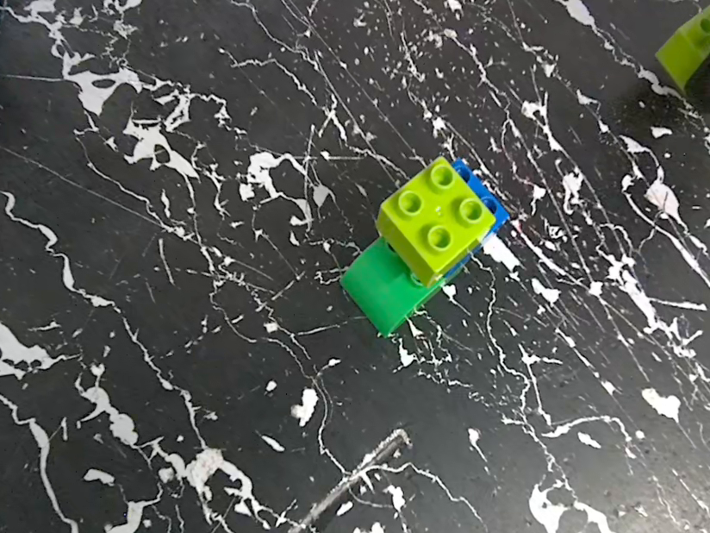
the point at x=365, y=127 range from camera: 28.8 cm
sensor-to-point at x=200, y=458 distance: 23.7 cm
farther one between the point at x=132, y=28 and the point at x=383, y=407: the point at x=132, y=28
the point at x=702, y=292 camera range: 27.2 cm
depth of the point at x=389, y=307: 24.4 cm
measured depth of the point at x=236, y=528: 22.9 cm
